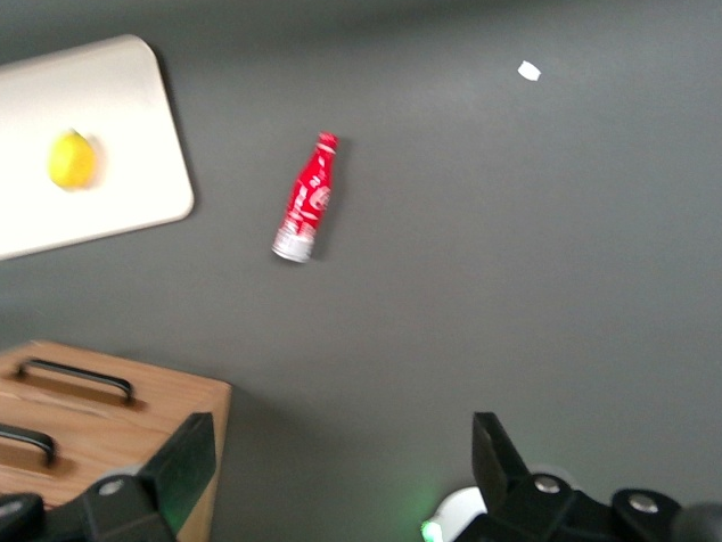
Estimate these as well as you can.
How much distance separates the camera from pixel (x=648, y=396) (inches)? 27.1 inches.
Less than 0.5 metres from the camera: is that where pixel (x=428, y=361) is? Nope.
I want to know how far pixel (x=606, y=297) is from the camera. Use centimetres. 66.8 centimetres.
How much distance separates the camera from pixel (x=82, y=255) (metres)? 0.704 metres.
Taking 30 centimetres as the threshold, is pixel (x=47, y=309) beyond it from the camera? Yep.
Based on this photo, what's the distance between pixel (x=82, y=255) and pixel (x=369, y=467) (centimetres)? 58.2 centimetres.
